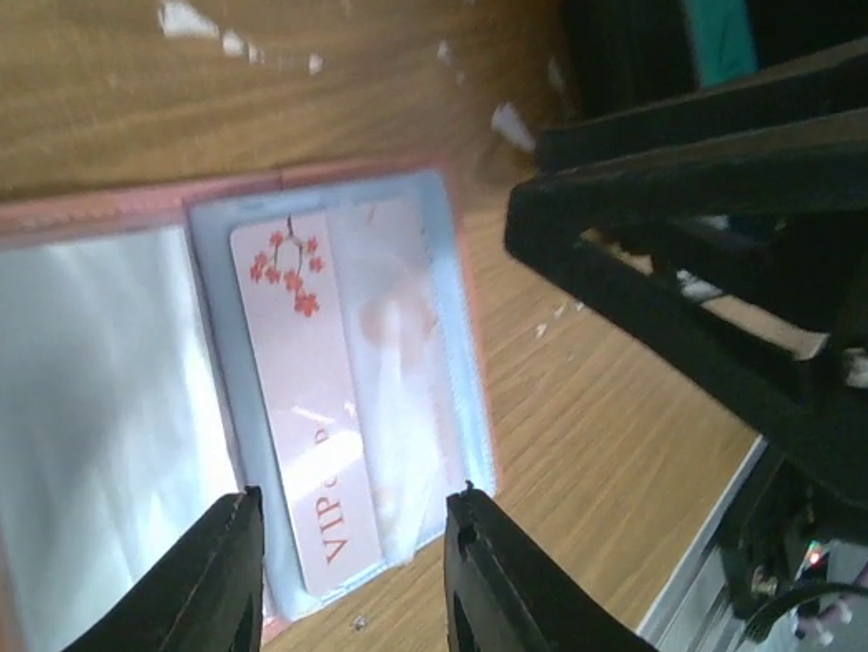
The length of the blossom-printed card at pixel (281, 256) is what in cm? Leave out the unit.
8.7
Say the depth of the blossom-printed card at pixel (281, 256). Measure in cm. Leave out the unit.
14.5
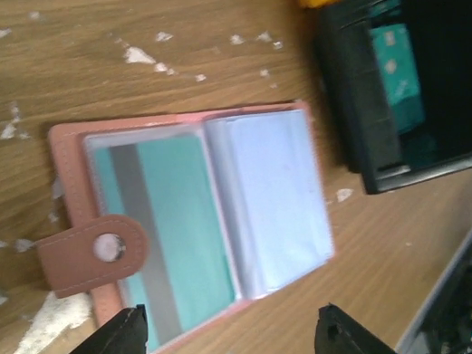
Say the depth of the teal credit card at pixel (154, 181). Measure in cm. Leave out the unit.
15.7
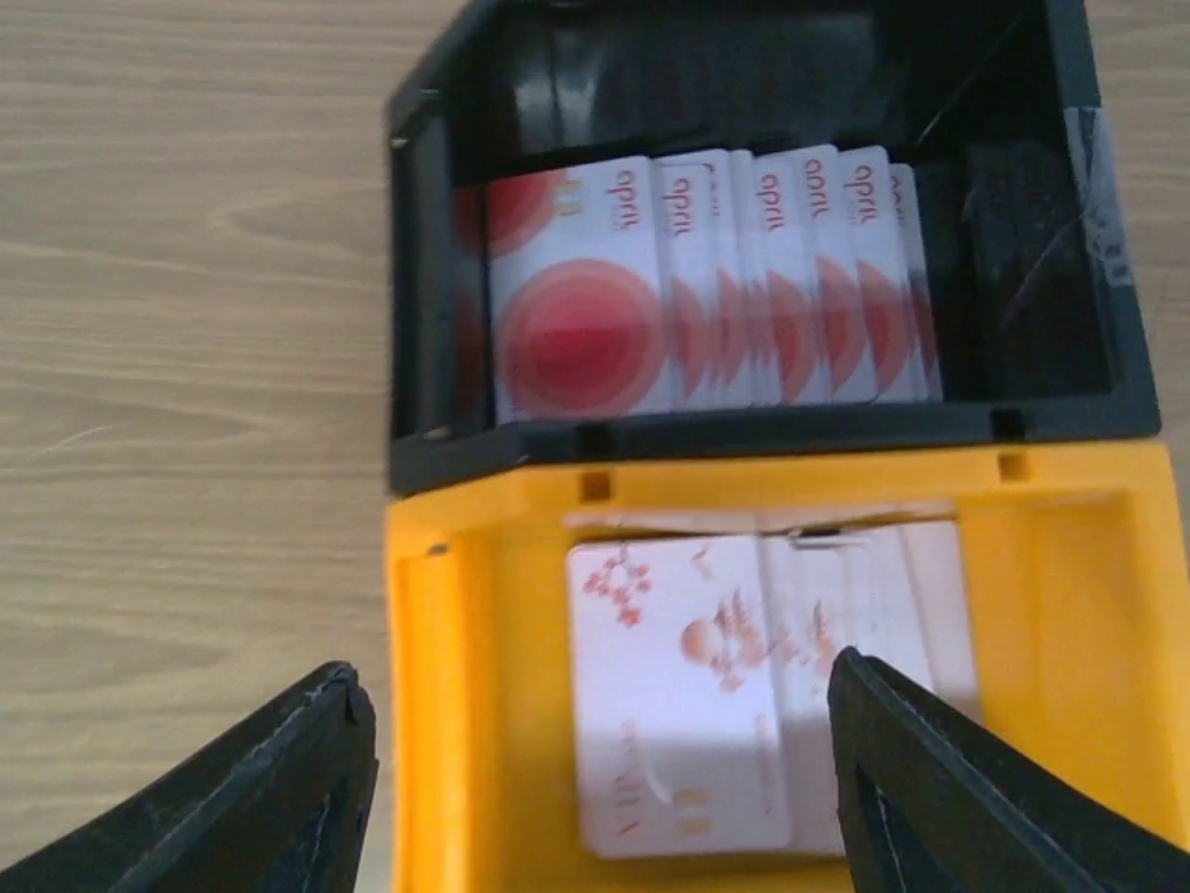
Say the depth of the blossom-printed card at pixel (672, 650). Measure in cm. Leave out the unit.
20.4
